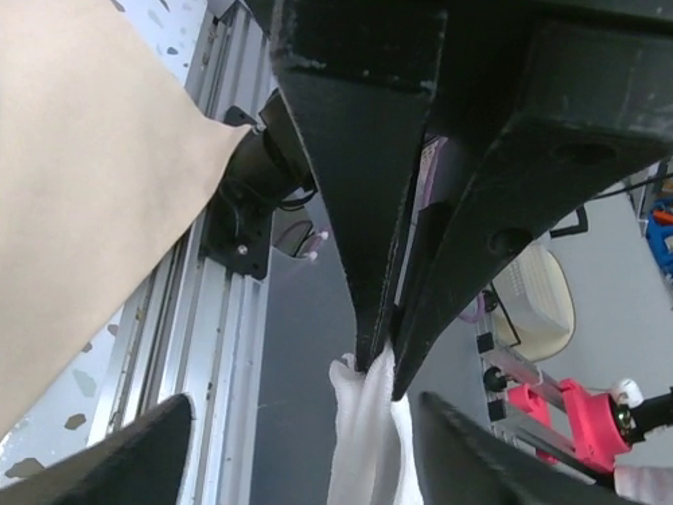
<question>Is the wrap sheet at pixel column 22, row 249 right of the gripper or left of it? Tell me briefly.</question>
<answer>Left, judging by the image.</answer>
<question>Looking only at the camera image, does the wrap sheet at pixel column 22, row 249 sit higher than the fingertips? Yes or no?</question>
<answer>Yes.</answer>
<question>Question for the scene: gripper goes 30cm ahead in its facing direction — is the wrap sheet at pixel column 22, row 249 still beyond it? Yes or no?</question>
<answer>no</answer>
